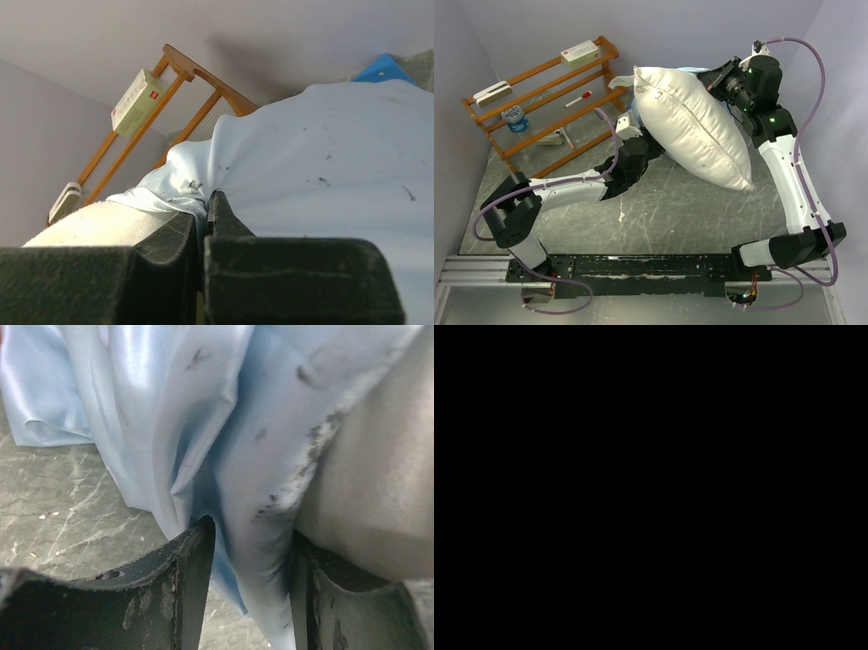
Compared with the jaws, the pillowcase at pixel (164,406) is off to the left.
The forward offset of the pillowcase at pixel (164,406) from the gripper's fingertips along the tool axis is 0.018 m.
